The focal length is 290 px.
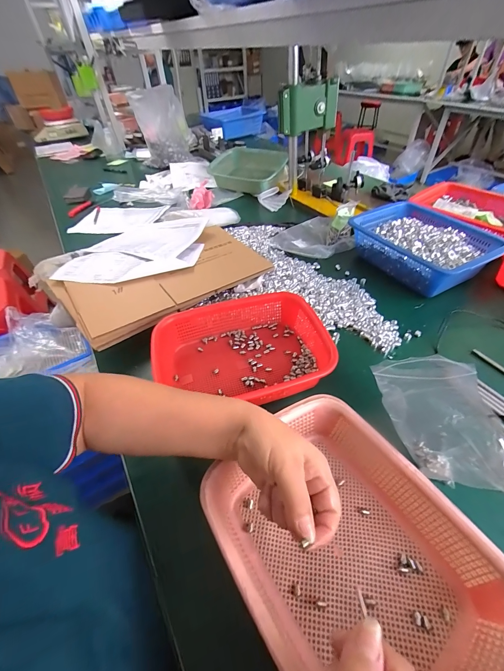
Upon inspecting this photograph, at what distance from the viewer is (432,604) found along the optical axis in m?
0.295

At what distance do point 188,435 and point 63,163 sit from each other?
202.2 cm

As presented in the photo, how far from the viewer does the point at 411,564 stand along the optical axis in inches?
12.63

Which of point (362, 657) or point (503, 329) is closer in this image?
point (362, 657)

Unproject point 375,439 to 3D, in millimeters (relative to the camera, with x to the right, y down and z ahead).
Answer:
(155, 130, 355)

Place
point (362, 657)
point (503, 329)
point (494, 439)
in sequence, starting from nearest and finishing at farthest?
point (362, 657)
point (494, 439)
point (503, 329)

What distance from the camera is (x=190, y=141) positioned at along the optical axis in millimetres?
1706

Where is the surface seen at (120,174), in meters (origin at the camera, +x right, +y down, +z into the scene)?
(-0.654, -0.805, 1.440)

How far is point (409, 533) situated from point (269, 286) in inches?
19.94

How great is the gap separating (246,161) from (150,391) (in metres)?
1.238

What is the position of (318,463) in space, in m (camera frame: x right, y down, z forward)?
(0.062, 0.120, 0.267)

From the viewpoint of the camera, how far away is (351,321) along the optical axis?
0.603m

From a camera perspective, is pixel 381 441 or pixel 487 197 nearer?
pixel 381 441

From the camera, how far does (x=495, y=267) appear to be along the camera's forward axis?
2.382ft

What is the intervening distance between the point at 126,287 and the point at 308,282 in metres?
0.416

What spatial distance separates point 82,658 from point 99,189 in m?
1.422

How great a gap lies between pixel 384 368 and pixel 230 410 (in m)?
0.255

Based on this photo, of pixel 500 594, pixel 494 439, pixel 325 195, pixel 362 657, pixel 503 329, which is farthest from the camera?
pixel 325 195

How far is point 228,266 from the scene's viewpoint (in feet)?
2.293

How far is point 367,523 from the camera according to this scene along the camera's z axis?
0.353 m

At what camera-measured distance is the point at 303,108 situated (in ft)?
2.874

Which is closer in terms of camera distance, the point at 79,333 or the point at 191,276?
the point at 191,276

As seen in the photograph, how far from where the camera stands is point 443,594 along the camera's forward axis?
0.300 m
